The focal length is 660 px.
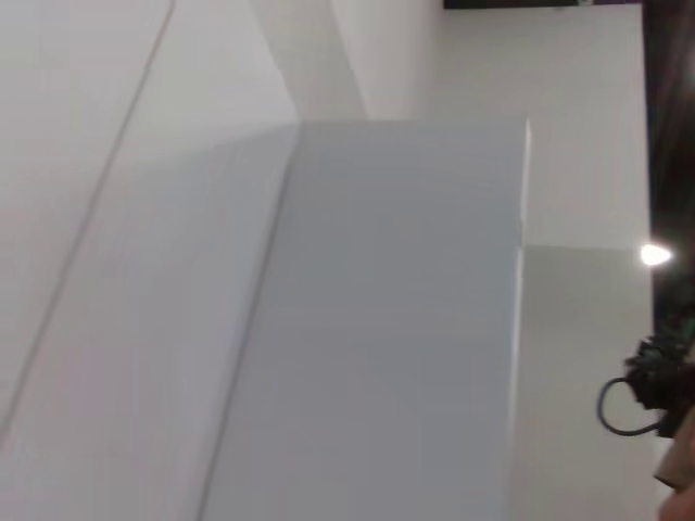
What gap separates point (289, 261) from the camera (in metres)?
0.827

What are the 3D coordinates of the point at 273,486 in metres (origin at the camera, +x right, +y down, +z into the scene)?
(-0.071, 0.236, 0.701)

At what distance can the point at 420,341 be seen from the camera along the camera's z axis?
0.761 metres

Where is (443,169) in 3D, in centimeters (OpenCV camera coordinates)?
(13.6, -12.4, 87.2)

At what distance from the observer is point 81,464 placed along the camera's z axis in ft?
1.740

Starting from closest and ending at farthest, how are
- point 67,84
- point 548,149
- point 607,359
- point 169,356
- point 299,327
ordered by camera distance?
point 67,84, point 169,356, point 299,327, point 607,359, point 548,149

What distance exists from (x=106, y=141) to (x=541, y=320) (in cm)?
122.3

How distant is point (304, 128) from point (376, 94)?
52.3cm

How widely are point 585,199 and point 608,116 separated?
29.8 cm

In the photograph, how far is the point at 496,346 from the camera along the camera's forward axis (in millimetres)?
750

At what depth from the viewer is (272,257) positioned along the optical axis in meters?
0.832

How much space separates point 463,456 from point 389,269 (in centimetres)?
23.6

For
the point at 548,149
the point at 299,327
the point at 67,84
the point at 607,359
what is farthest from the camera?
the point at 548,149

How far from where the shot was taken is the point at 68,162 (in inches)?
19.88

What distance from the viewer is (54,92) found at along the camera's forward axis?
48.7 centimetres

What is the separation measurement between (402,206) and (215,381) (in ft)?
1.056

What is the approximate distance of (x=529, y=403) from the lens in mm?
1453

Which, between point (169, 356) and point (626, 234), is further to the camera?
point (626, 234)

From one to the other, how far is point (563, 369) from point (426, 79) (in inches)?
36.99

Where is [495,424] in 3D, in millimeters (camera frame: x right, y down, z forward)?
(166, 173, 709)

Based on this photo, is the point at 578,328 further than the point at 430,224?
Yes

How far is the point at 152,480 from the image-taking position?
622 mm

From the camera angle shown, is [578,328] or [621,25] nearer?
[578,328]
